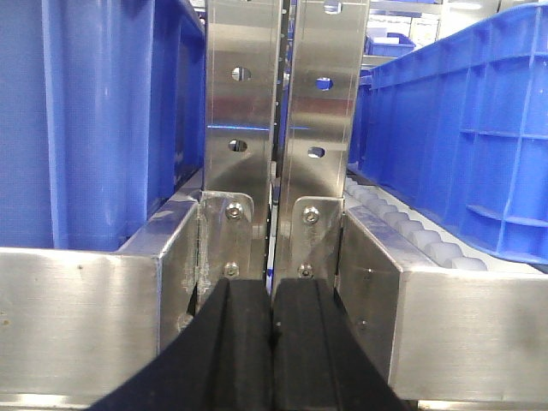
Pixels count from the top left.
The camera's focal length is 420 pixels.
**What is the depth value of point (283, 251) in m? Digits only.**
0.322

**From this vantage point, how far off is point (250, 104) in m? Digits only.**
0.284

**Need the farther of point (415, 157) and point (346, 88) from the camera.**
point (415, 157)

